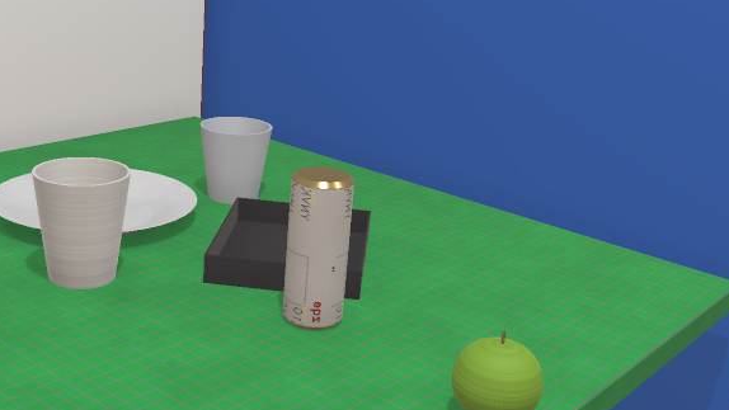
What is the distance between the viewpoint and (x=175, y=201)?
3.560ft

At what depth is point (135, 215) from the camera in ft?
3.47

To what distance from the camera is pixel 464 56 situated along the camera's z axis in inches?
48.34

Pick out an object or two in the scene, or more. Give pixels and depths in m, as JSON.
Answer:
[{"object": "cup", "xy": [234, 156], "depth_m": 1.106}, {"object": "can", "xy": [318, 246], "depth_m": 0.815}]

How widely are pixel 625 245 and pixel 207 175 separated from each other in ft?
1.61

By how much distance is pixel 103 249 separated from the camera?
2.855ft

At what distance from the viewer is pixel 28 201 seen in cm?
105.8

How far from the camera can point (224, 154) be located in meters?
1.10

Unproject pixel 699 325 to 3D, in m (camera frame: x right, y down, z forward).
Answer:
(0.320, 0.116, 0.963)

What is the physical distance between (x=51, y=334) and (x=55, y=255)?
9.9 cm

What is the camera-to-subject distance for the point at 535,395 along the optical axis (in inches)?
27.70

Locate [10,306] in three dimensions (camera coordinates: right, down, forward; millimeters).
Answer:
(-306, 88, 830)

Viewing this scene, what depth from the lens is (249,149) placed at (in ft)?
3.63

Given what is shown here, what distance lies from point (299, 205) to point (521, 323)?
240mm

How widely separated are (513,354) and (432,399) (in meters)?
0.08
